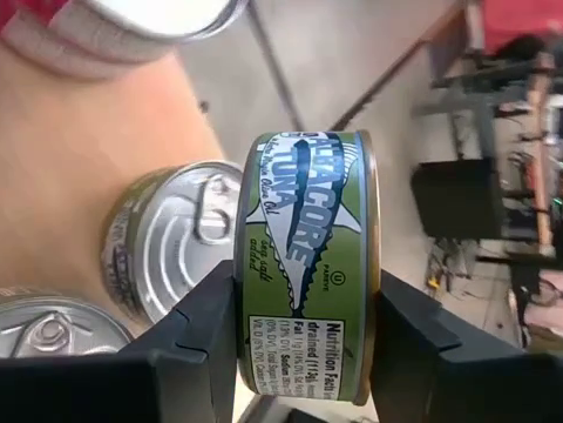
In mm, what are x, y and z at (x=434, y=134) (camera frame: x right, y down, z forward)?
(1343, -676, 3408)

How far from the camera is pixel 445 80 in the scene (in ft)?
11.449

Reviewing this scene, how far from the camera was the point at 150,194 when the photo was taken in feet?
0.512

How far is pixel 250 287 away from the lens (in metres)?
0.084

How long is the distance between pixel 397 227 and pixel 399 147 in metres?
0.596

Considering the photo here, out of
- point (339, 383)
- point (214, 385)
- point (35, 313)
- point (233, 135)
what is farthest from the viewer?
point (233, 135)

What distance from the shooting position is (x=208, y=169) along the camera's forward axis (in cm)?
17.3

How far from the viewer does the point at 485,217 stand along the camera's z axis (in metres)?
3.078

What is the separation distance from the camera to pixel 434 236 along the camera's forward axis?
3408mm

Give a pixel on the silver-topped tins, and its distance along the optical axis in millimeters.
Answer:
(171, 240), 159 millimeters

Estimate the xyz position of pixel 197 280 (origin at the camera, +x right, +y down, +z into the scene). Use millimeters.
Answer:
(-38, 31, 171)

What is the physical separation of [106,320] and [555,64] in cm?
387.2

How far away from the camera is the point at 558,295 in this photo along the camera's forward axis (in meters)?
4.275

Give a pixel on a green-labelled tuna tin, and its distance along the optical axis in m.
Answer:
(309, 264), 0.082 m

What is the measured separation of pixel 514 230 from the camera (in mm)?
3661

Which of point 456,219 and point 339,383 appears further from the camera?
point 456,219

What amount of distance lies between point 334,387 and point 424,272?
3.595 meters

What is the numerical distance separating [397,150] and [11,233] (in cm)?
292.4

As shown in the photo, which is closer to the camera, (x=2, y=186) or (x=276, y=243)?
(x=276, y=243)
